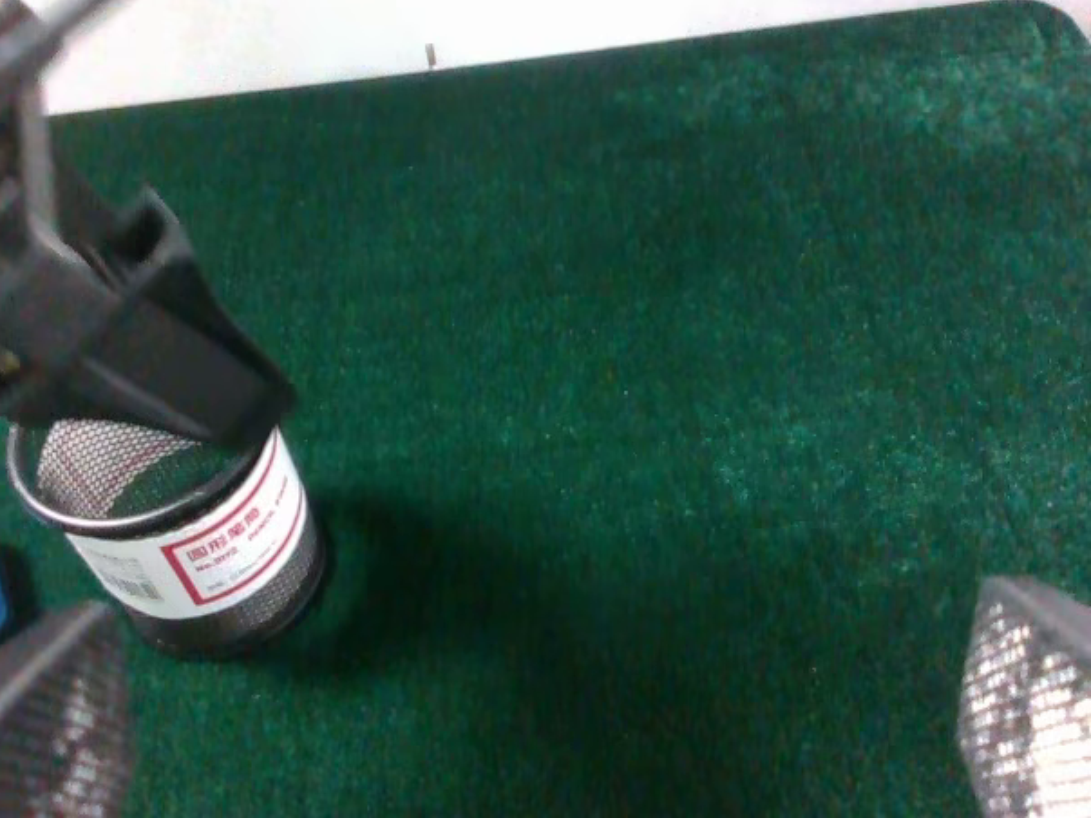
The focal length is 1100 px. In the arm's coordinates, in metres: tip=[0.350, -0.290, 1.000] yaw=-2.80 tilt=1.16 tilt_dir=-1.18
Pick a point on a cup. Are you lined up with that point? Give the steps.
Cup: pixel (189, 549)
Spot straight below the gripper: below the picture
Offset right in the picture ≈ -0.116 m
Offset up in the picture ≈ 0.144 m
Picture right, in the arm's axes = (cos(yaw), sin(yaw)) = (cos(-2.80), sin(-2.80)) = (-0.942, -0.335)
Picture up, in the arm's axes = (-sin(yaw), cos(yaw)) = (0.335, -0.942)
Move = offset right · picture right + offset up · picture up = -0.116 · (-0.942, -0.335) + 0.144 · (0.335, -0.942) = (0.158, -0.097) m
Goal = tip + move = (0.350, -0.290) + (0.158, -0.097) = (0.508, -0.387) m
Length of the move = √(0.158² + (-0.097)²) = 0.185 m
Lined up (within 0.02 m)? 0.185 ≥ 0.02, so no
